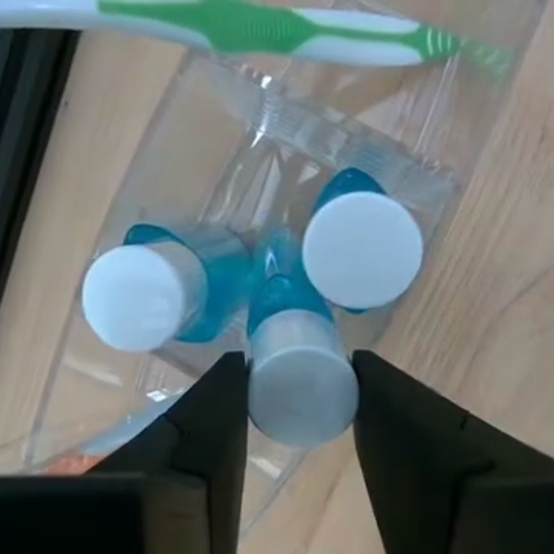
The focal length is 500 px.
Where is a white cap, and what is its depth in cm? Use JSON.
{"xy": [362, 239], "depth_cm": 8.6}
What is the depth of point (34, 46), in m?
0.175
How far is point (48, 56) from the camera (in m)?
0.180
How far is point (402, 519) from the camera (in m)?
0.076
